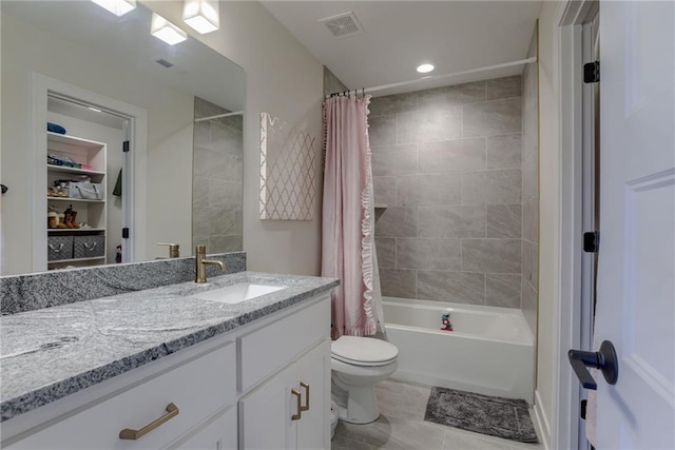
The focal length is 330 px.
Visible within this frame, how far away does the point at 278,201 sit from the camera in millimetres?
2031

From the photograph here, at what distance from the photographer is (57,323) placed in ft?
2.70

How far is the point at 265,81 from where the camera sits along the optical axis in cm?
196

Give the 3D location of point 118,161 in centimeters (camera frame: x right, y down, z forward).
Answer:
(-80, -23, 120)

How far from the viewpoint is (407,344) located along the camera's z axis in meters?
2.50

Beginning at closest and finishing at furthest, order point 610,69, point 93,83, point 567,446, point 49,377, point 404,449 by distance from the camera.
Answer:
point 49,377 → point 610,69 → point 93,83 → point 567,446 → point 404,449

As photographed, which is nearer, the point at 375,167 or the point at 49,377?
the point at 49,377

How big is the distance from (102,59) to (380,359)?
6.25 ft

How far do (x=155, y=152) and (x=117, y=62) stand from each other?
339mm

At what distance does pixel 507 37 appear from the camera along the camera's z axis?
7.47ft

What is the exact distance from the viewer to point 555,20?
5.08 feet

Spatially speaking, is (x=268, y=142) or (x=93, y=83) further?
(x=268, y=142)

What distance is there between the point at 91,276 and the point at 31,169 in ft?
1.21

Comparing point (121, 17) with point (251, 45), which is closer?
point (121, 17)

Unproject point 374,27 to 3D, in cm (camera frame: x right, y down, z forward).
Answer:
(25, -130, 215)

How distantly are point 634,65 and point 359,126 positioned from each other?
190cm

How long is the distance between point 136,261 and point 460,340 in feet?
6.86

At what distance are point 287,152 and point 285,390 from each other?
144cm

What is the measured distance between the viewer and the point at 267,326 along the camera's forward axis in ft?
3.45

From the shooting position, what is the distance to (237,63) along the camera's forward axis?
175 cm

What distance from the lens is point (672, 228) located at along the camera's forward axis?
0.45 meters

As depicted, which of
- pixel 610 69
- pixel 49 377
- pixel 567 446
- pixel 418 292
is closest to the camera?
pixel 49 377

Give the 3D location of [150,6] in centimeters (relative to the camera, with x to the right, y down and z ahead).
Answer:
(-75, -87, 130)
